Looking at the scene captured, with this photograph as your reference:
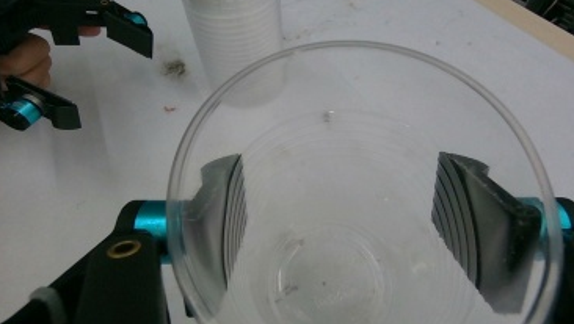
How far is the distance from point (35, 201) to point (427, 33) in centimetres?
38.0

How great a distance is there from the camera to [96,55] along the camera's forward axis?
1.152ft

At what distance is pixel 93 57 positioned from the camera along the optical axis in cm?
35.0

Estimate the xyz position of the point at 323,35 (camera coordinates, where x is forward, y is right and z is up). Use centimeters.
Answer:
(35.3, 3.9, 13.2)

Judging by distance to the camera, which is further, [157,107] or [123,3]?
[123,3]

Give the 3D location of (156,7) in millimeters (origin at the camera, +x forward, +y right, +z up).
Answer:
(399, -150, 179)

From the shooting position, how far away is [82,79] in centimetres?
33.1

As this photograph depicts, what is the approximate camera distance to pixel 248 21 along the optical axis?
236 millimetres

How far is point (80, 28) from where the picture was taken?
0.278 m

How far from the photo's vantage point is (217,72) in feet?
0.896

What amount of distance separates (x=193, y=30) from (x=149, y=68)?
10.5 centimetres

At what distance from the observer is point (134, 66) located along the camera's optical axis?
13.31 inches

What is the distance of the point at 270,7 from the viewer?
0.242 m

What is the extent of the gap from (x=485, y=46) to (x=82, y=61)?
40.4 centimetres

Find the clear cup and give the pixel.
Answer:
(355,202)

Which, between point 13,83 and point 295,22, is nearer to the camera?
point 13,83

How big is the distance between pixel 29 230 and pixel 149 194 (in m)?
0.082
